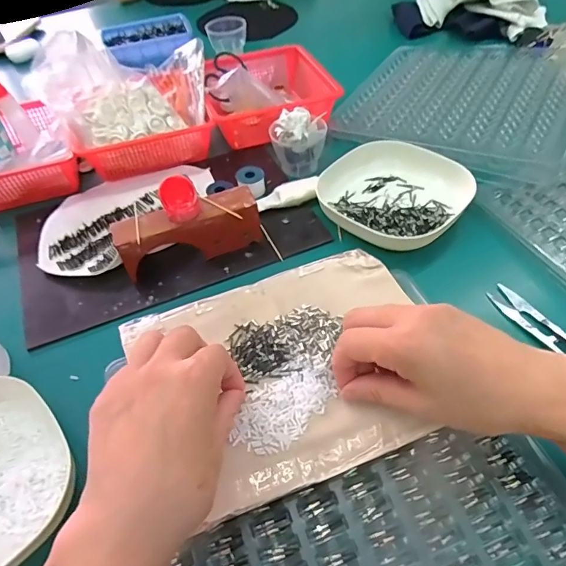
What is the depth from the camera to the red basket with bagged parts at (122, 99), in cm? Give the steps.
Opposite edges: (66, 124), (213, 124)
Physical span parallel to the image plane ≈ 17.8 cm
Apparent span = 213 - 66 = 147 px
Focal length ≈ 440 px
Distance from the camera = focal length × physical span / apparent span = 440 × 17.8 / 147 = 53.3 cm
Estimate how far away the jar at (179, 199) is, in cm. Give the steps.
Opposite edges: (170, 176), (188, 221)
Physical span parallel to the image plane ≈ 4.3 cm
Apparent span = √((188 - 170)² + (221 - 176)²) = 48 px
Distance from the camera = focal length × physical span / apparent span = 440 × 4.3 / 48 = 39.4 cm
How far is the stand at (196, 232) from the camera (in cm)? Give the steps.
Opposite edges: (119, 254), (258, 212)
Physical span parallel to the image plane ≈ 14.0 cm
Apparent span = √((258 - 119)² + (254 - 212)²) = 145 px
Distance from the camera = focal length × physical span / apparent span = 440 × 14.0 / 145 = 42.5 cm
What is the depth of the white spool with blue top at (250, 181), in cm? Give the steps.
Opposite edges: (255, 166), (256, 199)
Physical span parallel to the image plane ≈ 3.7 cm
Apparent span = √((256 - 255)² + (199 - 166)²) = 33 px
Distance from the camera = focal length × physical span / apparent span = 440 × 3.7 / 33 = 49.3 cm
